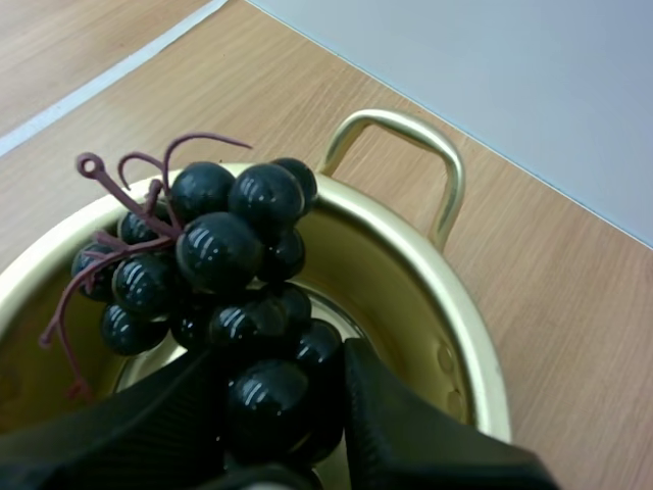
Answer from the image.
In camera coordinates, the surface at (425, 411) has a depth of seventy-three millimetres.
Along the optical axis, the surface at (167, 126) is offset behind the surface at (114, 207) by one hundred three millimetres.
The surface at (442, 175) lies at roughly two hundred thirty-three millimetres from the camera.
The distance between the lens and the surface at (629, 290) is two hundred eight millimetres.
